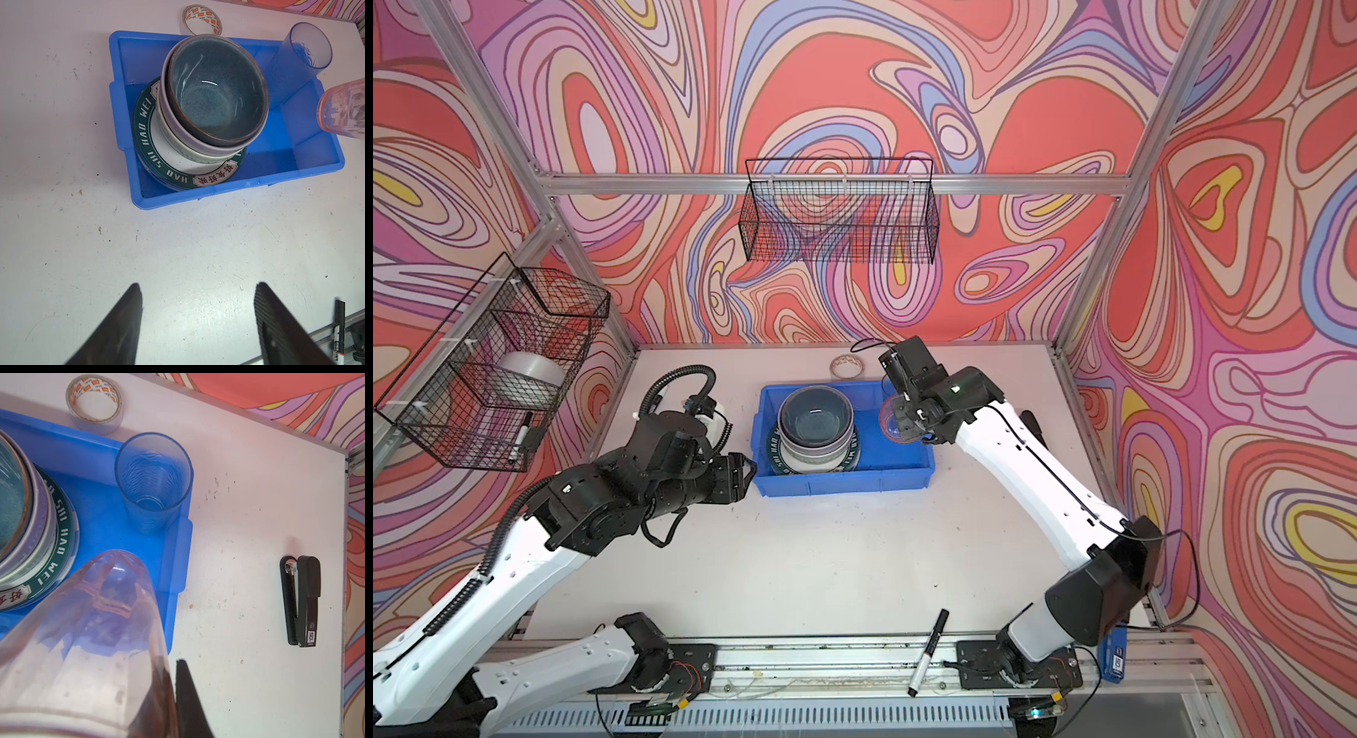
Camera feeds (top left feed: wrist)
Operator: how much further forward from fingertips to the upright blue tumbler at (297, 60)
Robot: around 305 millimetres
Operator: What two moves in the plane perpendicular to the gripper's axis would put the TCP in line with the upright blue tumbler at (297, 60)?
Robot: right by 159 millimetres, up by 99 millimetres
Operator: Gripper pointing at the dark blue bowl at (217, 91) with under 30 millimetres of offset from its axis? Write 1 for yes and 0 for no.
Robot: 0
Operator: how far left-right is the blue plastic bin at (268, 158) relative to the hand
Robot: right by 151 millimetres
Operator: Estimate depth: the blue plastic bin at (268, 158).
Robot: around 430 millimetres
